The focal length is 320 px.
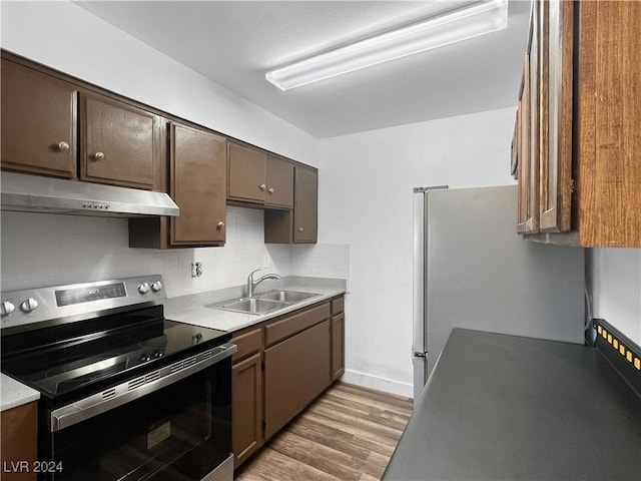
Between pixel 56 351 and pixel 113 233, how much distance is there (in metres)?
0.65

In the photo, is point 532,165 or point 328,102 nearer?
point 532,165

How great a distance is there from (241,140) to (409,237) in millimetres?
1635

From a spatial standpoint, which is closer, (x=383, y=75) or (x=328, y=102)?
(x=383, y=75)

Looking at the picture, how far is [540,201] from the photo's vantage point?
0.68m

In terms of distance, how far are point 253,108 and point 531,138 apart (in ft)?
6.72

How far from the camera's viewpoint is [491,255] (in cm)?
172

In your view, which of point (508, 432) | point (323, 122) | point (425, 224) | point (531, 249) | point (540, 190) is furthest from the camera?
point (323, 122)

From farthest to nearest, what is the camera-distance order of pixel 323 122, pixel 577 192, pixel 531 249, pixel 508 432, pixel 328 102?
pixel 323 122 → pixel 328 102 → pixel 531 249 → pixel 508 432 → pixel 577 192

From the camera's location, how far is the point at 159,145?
5.69 ft

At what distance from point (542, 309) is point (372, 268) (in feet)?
5.25

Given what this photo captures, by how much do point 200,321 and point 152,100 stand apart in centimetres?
125

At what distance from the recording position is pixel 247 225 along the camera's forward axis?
2834mm

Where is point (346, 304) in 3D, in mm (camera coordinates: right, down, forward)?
(253, 629, 3193)

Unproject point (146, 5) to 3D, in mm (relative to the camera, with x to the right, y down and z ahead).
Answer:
(-763, -1031, 1418)

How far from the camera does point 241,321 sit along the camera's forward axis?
1945 millimetres

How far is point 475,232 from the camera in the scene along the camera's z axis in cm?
176

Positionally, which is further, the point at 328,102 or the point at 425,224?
the point at 328,102

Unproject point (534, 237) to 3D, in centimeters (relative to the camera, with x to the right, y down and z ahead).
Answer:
(74, -1, 111)

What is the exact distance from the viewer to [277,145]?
271 centimetres

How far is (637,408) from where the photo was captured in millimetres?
914

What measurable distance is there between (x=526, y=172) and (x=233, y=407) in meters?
1.83

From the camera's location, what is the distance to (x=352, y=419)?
8.22 feet
